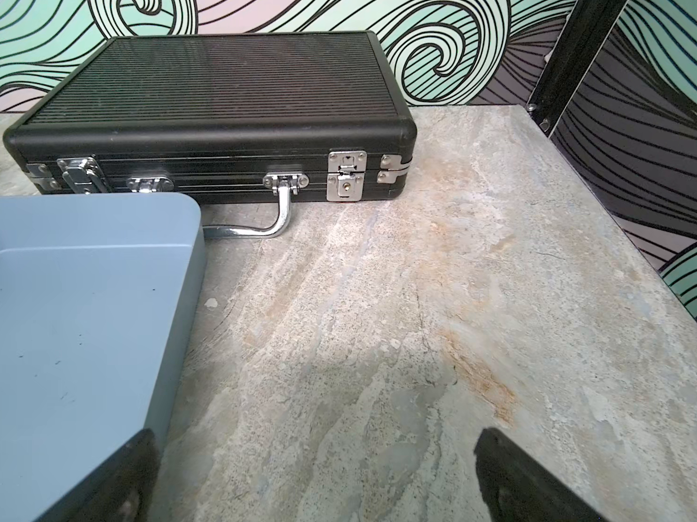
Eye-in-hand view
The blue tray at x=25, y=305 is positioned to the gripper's left.
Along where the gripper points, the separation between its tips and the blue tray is 11 centimetres.
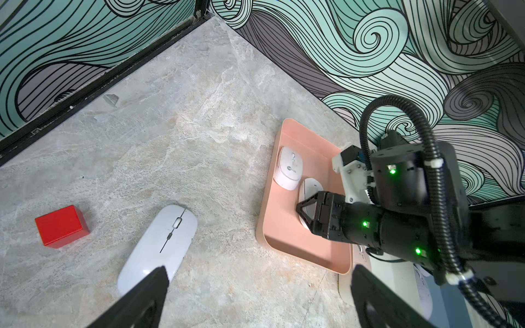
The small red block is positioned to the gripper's left.
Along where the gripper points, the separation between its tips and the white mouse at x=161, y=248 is 10 centimetres.
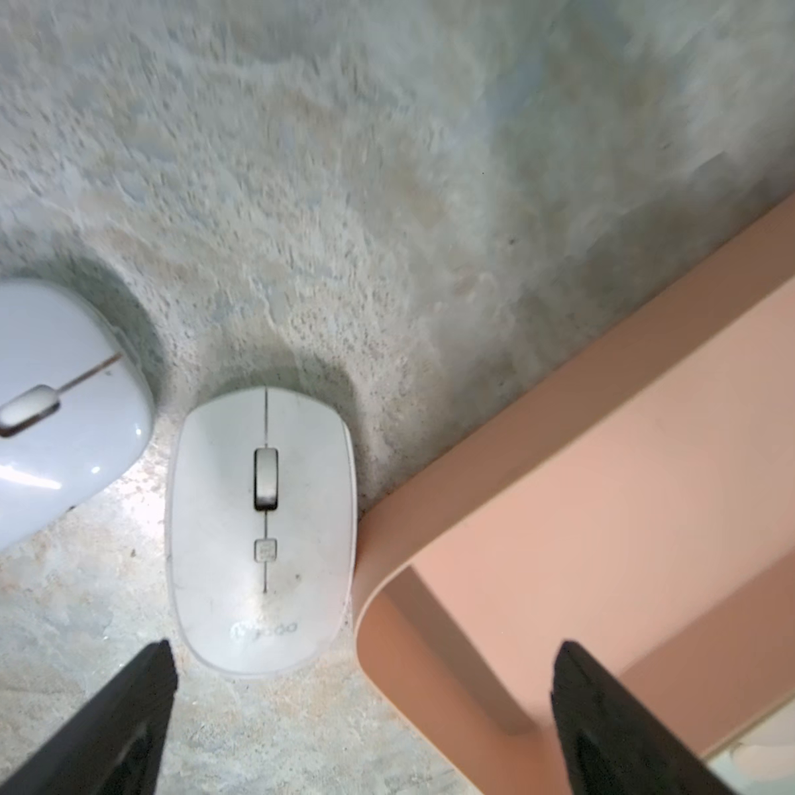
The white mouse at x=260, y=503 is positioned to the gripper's left.
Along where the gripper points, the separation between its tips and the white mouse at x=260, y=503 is 5 centimetres.
